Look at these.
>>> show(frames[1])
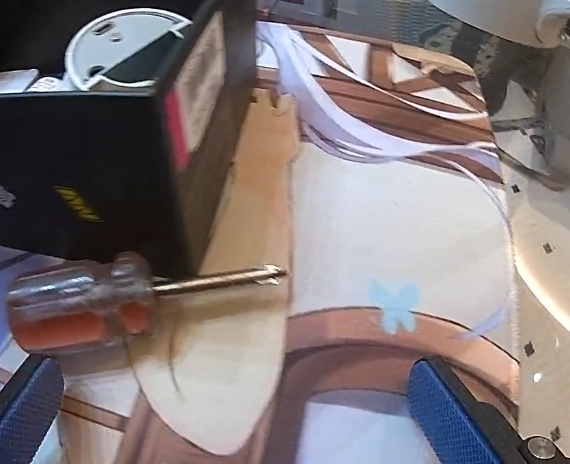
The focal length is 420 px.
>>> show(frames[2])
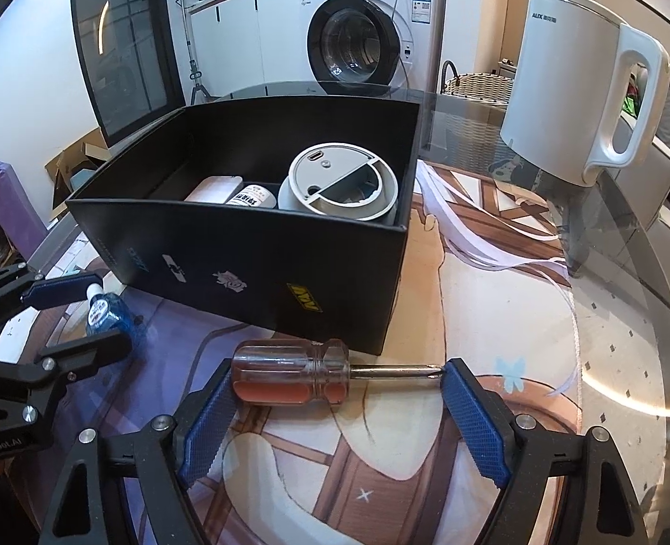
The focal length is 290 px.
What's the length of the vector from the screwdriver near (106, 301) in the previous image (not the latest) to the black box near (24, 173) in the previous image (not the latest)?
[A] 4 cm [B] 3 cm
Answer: [A]
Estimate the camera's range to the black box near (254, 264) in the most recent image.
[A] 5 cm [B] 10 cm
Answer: [B]
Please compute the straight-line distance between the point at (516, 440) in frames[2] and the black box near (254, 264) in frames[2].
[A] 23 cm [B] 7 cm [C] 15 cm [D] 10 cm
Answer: [D]
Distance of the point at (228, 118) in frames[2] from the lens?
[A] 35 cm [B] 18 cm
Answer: [B]
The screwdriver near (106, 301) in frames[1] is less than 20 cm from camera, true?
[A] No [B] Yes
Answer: [B]
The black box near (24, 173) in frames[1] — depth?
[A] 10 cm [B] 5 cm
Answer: [A]
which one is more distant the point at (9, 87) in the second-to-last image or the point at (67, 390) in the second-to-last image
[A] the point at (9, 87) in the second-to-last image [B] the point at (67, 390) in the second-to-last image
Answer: [A]
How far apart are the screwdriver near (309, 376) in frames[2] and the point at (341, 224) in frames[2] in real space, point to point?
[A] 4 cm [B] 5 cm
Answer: [B]
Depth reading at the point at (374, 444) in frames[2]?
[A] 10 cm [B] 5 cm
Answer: [A]
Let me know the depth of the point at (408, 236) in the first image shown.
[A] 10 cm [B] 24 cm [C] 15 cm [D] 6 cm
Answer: [C]
